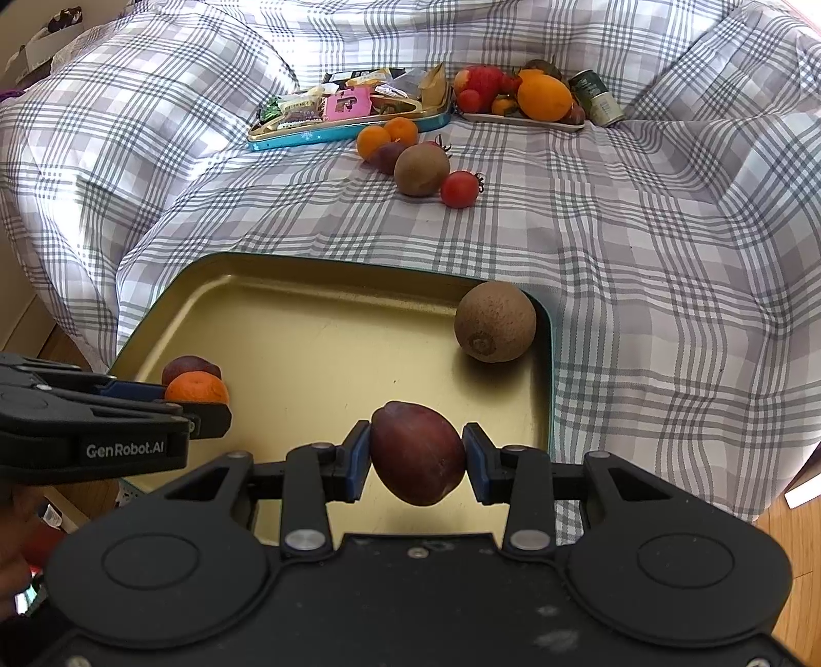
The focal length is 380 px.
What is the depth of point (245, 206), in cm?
38.6
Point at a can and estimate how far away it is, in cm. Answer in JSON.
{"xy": [598, 97], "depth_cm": 45.0}
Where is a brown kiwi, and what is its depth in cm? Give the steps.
Position in the image: (495, 320)
Edges: (453, 322), (536, 322)
Size in the image = 536 - 453 = 83 px
Actual size ≈ 5.4 cm
Depth = focal length * actual size / size in the image = 380 * 5.4 / 83 = 24.7 cm
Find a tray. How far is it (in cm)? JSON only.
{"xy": [318, 328], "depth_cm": 28.5}
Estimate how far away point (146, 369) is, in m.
0.26
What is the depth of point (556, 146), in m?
0.41
